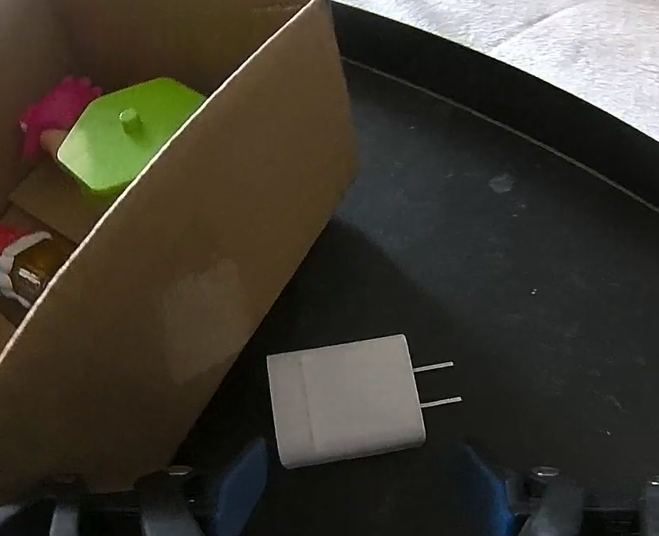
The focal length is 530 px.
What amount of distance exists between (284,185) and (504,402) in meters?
0.107

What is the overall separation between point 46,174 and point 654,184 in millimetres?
280

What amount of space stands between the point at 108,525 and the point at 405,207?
0.172 meters

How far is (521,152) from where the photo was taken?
0.230m

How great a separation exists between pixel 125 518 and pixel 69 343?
39 millimetres

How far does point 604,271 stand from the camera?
20.0cm

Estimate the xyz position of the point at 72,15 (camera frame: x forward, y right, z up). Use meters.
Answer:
(0.198, -0.115, 0.114)

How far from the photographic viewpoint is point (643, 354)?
0.182 metres

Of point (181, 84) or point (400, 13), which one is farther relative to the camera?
point (400, 13)

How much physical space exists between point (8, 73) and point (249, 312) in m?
0.162

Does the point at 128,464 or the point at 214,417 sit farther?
the point at 214,417

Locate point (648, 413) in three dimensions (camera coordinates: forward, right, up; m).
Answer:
(0.171, 0.122, -0.053)

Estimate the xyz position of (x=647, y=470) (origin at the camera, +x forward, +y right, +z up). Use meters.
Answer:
(0.161, 0.118, -0.073)

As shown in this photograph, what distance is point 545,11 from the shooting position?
31.6 cm

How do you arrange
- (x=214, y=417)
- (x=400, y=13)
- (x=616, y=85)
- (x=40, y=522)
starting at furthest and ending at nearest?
(x=400, y=13)
(x=616, y=85)
(x=214, y=417)
(x=40, y=522)

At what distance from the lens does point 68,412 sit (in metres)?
0.107

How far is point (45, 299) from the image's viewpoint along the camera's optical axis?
0.307 feet

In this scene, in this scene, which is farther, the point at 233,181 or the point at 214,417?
the point at 214,417

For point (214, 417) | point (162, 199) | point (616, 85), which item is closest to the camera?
point (162, 199)

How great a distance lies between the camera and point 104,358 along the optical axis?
0.113m

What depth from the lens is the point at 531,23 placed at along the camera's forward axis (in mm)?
309

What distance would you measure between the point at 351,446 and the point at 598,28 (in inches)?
12.63

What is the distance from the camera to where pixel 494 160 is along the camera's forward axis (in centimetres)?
22.9
